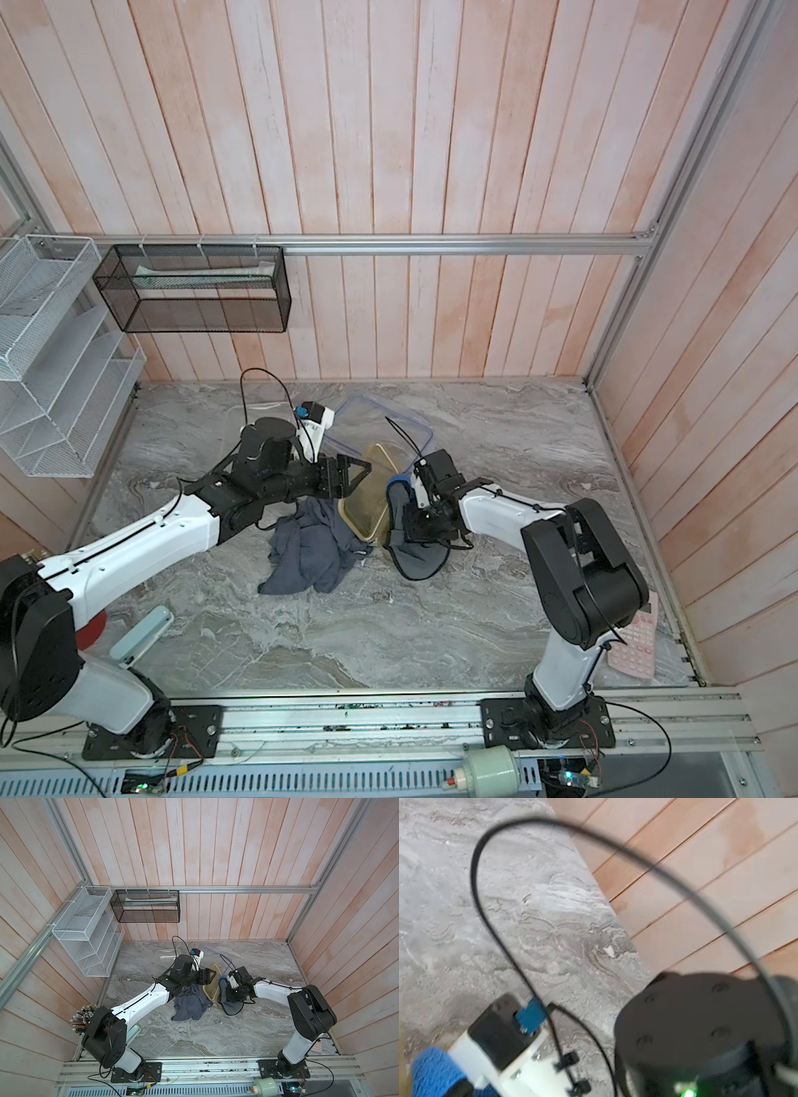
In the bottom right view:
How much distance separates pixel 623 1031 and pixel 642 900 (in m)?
0.53

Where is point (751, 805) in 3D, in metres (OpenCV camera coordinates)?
(0.178, -0.163, 0.629)

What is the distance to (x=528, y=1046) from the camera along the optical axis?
0.22 meters

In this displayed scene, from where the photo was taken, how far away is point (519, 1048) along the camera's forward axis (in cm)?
21.9

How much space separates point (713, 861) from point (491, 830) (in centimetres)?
32.0

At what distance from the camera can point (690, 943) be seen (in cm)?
69.4

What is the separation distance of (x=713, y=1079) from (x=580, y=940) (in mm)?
400

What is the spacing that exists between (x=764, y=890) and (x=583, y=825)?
0.27 m

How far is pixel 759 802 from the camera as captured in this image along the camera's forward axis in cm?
62.5

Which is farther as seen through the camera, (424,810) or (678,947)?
(678,947)

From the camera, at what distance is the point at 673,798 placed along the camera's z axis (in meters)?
0.66

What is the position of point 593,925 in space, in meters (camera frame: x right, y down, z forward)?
(-0.012, -0.027, 0.601)

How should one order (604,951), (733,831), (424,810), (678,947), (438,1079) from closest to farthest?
(438,1079), (424,810), (604,951), (733,831), (678,947)

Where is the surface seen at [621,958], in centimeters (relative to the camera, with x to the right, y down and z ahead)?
(2.5, 1.7, 60.9)

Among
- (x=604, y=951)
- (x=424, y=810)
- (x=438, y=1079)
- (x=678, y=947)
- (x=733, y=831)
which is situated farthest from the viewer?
(x=678, y=947)

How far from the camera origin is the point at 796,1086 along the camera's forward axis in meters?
0.16

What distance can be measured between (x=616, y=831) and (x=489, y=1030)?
20.96 inches

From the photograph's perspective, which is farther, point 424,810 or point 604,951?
point 604,951

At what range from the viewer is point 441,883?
0.42 meters

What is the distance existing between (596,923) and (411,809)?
287 mm

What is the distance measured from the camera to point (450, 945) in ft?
1.26

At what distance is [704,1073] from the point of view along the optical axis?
16.6cm
